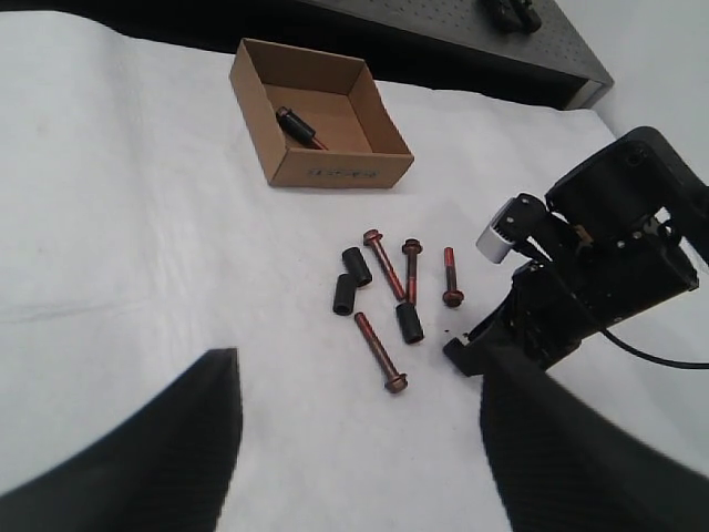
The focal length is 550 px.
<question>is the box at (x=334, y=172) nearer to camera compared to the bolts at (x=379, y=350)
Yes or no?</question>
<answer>no</answer>
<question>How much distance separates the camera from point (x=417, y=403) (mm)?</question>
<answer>456 mm</answer>
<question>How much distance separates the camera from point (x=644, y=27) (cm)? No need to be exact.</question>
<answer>90 cm</answer>
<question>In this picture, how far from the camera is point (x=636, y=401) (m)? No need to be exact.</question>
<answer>0.58 m</answer>
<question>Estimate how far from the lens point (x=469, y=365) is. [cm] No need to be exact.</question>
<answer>49 cm</answer>
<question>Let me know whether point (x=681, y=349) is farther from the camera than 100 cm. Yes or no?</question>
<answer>no</answer>
